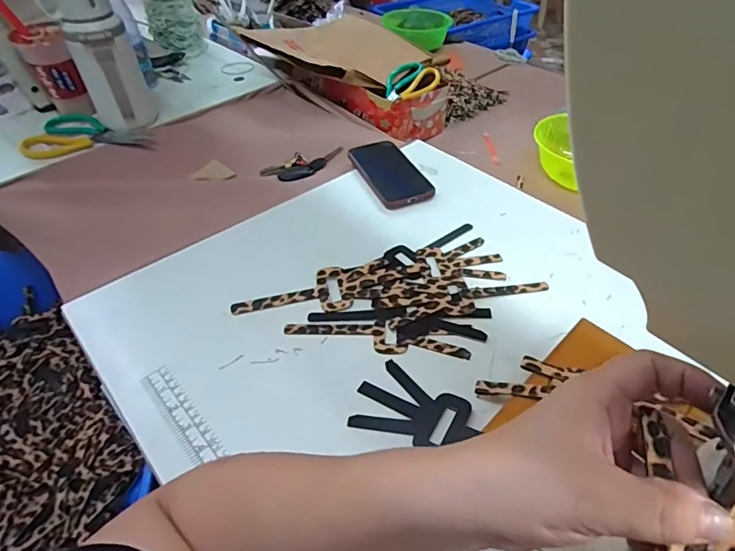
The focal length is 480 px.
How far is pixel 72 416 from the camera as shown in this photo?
0.754 meters

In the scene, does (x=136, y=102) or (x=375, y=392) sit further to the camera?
(x=136, y=102)

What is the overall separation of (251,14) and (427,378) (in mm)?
1148

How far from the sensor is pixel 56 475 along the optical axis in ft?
2.342

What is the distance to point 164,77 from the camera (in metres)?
0.946

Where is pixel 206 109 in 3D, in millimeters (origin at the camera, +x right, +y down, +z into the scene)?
(-274, -288, 844)

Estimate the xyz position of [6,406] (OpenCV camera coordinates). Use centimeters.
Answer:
(-51.0, 18.4, 75.4)

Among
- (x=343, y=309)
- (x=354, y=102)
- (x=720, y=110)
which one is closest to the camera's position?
(x=720, y=110)

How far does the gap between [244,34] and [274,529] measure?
87.1 cm

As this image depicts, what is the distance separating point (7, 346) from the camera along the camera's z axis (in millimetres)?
820

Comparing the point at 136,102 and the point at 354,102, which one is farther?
the point at 354,102

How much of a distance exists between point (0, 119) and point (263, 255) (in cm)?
59.8

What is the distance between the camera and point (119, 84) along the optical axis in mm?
726

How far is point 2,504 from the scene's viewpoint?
67.6 cm

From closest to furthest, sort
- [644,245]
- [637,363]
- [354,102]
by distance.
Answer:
[644,245] → [637,363] → [354,102]

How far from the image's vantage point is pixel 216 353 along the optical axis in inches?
19.02

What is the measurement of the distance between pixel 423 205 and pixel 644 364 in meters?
0.447

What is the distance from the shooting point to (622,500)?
0.587 feet

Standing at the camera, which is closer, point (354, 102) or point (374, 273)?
point (374, 273)

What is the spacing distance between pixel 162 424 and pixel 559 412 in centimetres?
34.6

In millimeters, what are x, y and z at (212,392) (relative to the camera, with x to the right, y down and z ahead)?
(-137, 104, 455)

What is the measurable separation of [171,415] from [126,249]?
403 mm

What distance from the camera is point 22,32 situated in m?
0.758
